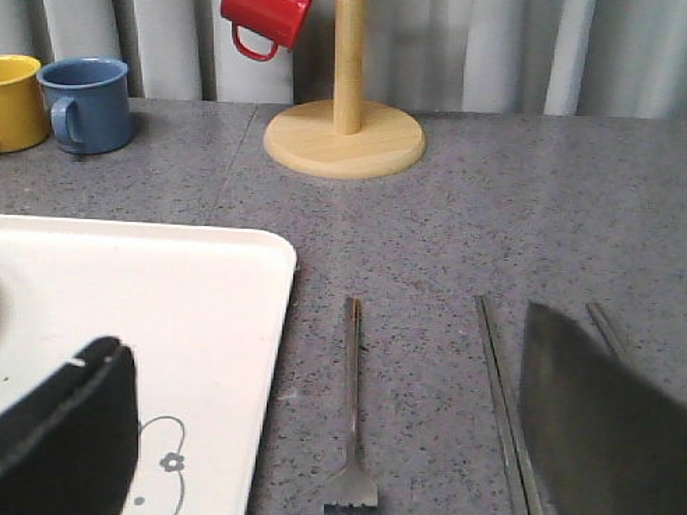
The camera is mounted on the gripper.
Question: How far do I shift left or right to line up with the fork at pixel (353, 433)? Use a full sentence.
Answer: For the fingers to line up with the fork at pixel (353, 433), the hand should shift 1.3 cm to the right.

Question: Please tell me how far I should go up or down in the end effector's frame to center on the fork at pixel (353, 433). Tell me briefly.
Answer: You'd move 16.3 cm down.

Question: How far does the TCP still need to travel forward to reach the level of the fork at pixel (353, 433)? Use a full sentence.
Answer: The forward distance from the fingertips along the approach axis to the fork at pixel (353, 433) is 18.4 cm.

